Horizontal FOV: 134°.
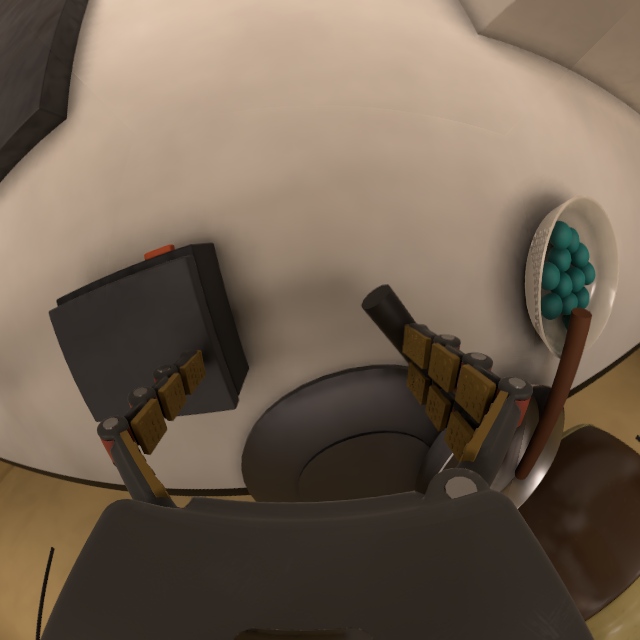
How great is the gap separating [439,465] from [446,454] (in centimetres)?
1.3

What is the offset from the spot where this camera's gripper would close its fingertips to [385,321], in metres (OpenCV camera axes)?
(0.047, -0.024, -0.008)

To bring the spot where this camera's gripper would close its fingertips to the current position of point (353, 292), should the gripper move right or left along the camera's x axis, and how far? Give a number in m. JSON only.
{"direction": "right", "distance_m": 0.037}

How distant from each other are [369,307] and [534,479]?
40.2 centimetres

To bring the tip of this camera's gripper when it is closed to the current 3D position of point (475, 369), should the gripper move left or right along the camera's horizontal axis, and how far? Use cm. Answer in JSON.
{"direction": "right", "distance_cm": 7.3}

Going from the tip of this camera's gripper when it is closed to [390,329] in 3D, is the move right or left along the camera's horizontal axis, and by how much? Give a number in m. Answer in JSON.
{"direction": "right", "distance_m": 0.051}

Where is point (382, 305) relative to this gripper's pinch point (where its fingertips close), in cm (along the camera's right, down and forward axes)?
(4.4, -3.3, -1.3)

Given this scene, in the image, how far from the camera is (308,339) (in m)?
0.244

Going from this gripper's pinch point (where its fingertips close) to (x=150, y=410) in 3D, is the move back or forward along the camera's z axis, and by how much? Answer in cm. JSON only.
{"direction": "back", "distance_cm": 6.8}

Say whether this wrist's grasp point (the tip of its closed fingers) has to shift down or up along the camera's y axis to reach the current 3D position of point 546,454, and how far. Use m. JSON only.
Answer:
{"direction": "down", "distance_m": 0.174}

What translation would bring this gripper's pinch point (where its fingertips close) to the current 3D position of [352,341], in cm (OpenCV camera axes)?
(3.8, -0.5, 8.0)

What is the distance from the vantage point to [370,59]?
169mm

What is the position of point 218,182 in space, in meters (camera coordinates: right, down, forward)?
(-0.085, -0.115, 0.199)

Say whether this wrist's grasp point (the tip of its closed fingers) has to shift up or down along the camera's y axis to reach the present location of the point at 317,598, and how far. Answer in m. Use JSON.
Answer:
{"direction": "down", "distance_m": 0.016}

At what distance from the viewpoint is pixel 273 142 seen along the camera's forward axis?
7.56 inches

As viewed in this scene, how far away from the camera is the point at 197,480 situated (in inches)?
11.59

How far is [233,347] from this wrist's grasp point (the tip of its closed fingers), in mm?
79

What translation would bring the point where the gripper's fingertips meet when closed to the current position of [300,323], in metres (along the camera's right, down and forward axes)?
(-0.009, -0.022, 0.072)

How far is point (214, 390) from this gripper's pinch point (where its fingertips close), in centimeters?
7.4
